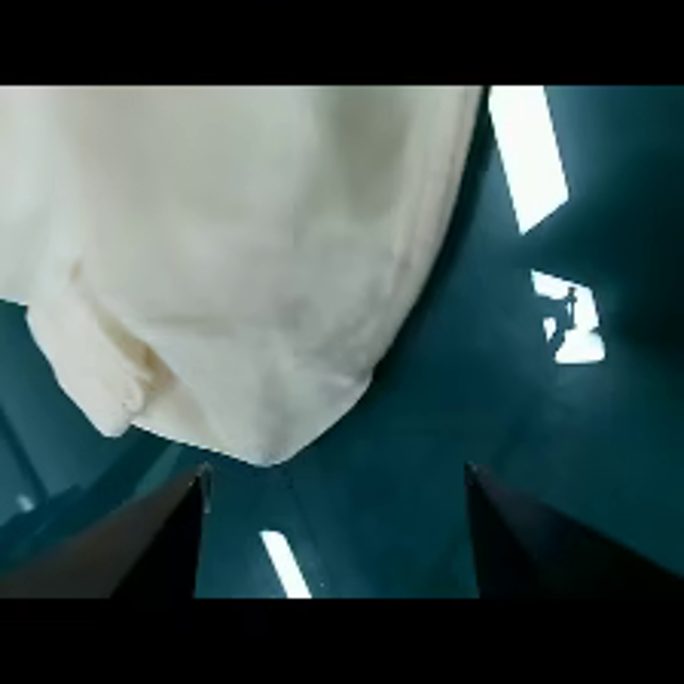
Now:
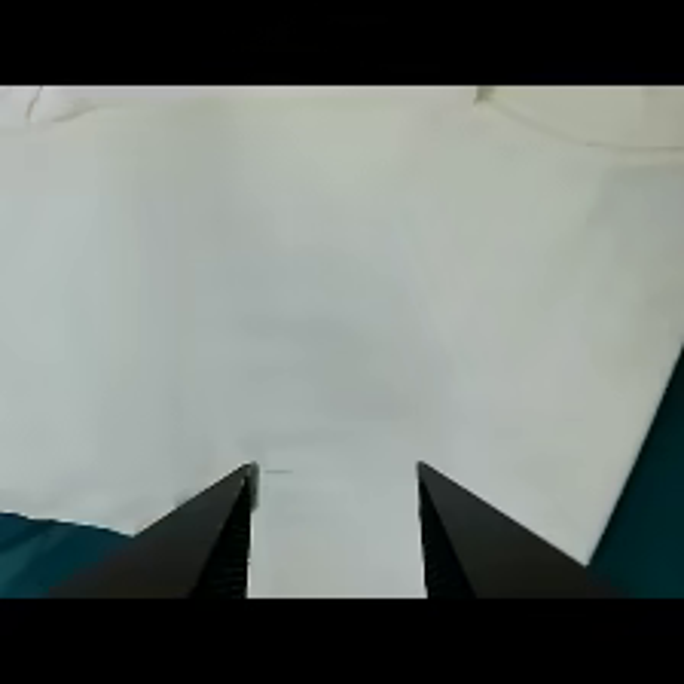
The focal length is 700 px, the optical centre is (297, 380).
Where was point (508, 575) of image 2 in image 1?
on the gripper
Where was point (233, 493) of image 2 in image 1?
on the gripper
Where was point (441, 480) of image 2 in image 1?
on the gripper
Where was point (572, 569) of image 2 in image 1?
on the gripper
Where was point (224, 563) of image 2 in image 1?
on the gripper
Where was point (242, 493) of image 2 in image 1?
on the gripper
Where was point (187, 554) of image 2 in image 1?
on the gripper
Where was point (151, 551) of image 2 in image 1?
on the gripper
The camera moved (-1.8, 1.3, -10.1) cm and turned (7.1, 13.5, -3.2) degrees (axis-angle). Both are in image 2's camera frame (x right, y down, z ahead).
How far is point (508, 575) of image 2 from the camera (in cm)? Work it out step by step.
Match in image 1: it moves with the camera, so can't triangulate
Estimated depth ≈ 10.8 cm
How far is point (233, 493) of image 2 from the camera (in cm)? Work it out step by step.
Match in image 1: it moves with the camera, so can't triangulate
Estimated depth ≈ 14.8 cm
